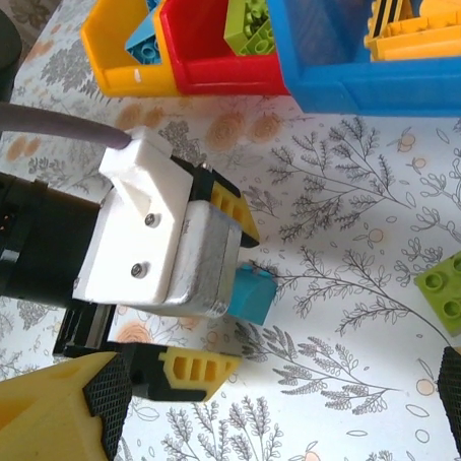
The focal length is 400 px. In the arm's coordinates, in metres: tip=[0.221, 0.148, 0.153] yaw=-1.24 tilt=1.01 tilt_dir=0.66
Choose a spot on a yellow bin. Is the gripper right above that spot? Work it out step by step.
Yellow bin: at (119, 45)
Where the gripper would land: (407, 399)
Error right in the image ≈ -0.228 m
Error up in the image ≈ 0.345 m
Image right, in the arm's axes = (cos(yaw), sin(yaw)) = (cos(-1.24), sin(-1.24)) = (0.325, -0.946)
Image up, in the arm's axes = (-sin(yaw), cos(yaw)) = (0.946, 0.325)
Move = error right × image right + error up × image up = -0.228 × (0.325, -0.946) + 0.345 × (0.946, 0.325) = (0.252, 0.328) m
New position = tip + move = (0.221, 0.148) + (0.252, 0.328) = (0.473, 0.476) m
Distance to move = √(0.252² + 0.328²) = 0.414 m
Lined up (within 0.02 m)? 0.414 ≥ 0.02, so no
